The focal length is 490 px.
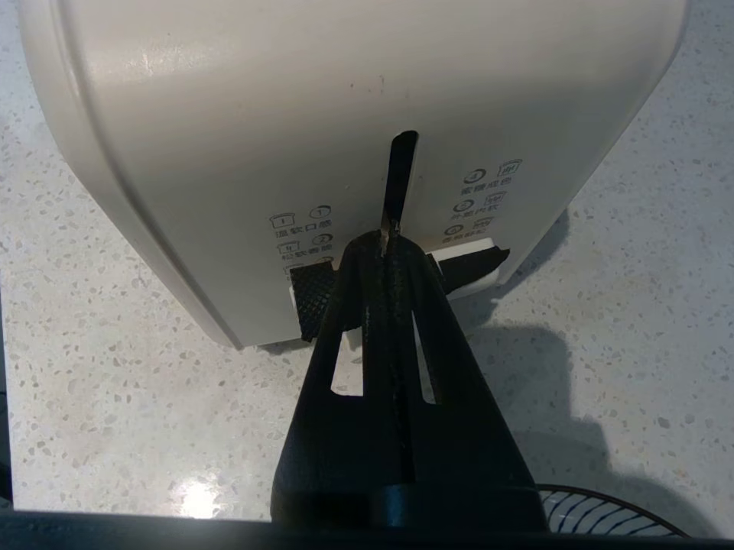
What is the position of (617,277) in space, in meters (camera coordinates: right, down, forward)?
(0.124, 0.001, 0.251)

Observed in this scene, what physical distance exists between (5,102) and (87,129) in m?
0.240

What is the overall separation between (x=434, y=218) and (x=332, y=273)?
0.094 feet

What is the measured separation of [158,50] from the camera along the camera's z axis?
75 mm

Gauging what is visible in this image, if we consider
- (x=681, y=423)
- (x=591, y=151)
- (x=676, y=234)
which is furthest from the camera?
(x=676, y=234)

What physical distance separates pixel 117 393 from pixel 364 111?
0.193 meters

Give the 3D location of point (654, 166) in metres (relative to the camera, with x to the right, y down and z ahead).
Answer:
(0.154, -0.059, 0.272)

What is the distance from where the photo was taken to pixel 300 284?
12.3cm

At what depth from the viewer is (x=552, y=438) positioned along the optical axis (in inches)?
8.90

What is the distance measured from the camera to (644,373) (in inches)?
9.39

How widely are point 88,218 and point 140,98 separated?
0.192m

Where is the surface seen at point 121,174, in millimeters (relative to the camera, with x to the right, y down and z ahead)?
(-43, -18, 82)

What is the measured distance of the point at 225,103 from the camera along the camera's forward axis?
78mm

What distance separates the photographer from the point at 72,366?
21.6 cm

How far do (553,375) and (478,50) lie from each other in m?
0.188

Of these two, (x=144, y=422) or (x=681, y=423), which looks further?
(x=681, y=423)

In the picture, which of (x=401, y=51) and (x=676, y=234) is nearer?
(x=401, y=51)

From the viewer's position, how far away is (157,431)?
21.1cm

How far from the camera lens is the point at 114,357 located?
21.9cm

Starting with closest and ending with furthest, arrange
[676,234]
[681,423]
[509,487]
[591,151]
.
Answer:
[509,487] → [591,151] → [681,423] → [676,234]

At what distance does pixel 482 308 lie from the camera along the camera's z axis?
0.241 meters

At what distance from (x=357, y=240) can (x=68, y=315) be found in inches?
7.06

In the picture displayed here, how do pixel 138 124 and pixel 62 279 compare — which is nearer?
pixel 138 124
